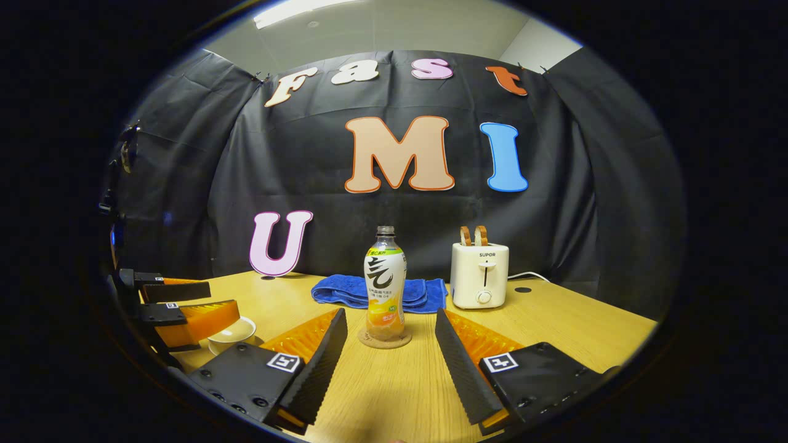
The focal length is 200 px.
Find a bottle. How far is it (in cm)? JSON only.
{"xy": [385, 286], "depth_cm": 27.0}
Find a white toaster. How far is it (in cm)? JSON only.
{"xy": [480, 274], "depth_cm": 39.2}
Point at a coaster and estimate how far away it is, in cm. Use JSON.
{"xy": [385, 340], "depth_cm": 28.2}
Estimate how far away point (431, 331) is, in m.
0.334
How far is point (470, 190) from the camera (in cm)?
62.8
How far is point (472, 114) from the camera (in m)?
0.610
